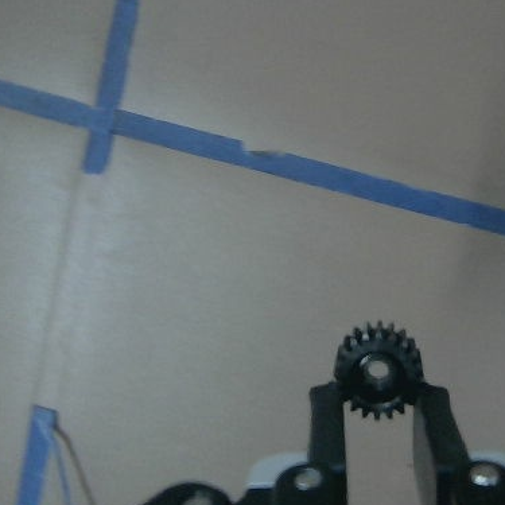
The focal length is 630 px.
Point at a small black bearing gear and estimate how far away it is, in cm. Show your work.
Location: (377, 365)
Endpoints: (365, 329), (393, 412)
Apparent size = sqrt((393 - 365)^2 + (412 - 329)^2) = 88 px
Physical size ≈ 2.1 cm
Depth = focal length * physical size / apparent size = 630 * 2.1 / 88 = 15.0 cm
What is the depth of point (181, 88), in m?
0.244
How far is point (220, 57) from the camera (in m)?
0.243
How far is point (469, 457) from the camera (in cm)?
12.3
